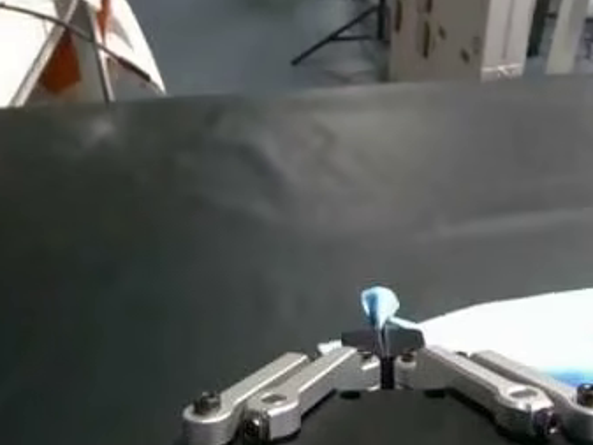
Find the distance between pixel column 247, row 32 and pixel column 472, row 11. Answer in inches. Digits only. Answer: 63.1
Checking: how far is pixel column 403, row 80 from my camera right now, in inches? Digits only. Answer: 73.2
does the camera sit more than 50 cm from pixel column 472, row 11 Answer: yes
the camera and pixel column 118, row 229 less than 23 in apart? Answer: yes
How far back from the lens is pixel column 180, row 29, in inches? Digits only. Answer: 108.4
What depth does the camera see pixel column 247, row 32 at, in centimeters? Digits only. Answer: 270.5
